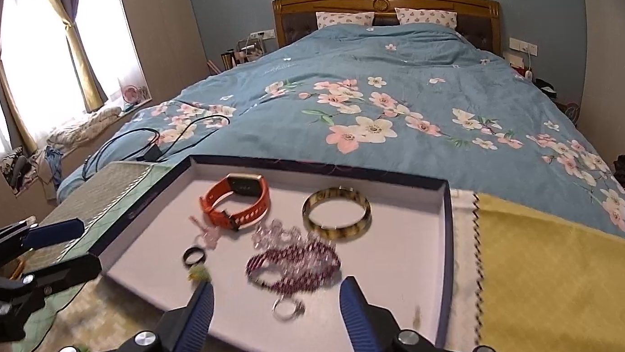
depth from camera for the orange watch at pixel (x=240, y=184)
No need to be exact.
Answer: around 11 inches
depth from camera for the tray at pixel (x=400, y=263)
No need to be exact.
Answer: around 8 inches
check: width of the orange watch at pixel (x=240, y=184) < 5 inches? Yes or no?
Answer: yes
